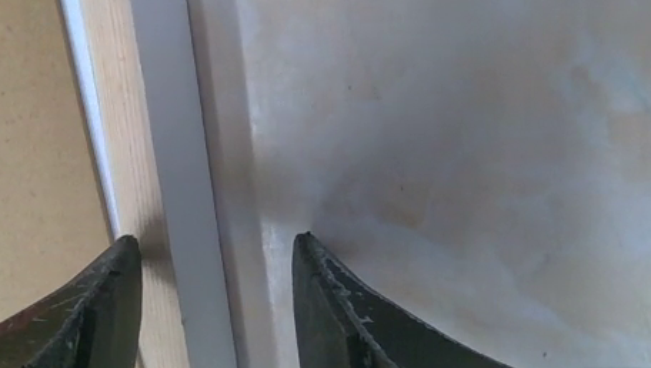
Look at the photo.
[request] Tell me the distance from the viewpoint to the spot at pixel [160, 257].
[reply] 154 mm
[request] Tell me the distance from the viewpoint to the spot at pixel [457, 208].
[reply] 134 mm
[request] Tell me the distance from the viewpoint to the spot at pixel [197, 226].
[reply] 156 mm
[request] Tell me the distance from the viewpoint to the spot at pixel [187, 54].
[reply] 145 mm
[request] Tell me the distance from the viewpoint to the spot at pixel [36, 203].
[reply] 175 mm
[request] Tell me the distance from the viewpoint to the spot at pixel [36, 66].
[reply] 161 mm
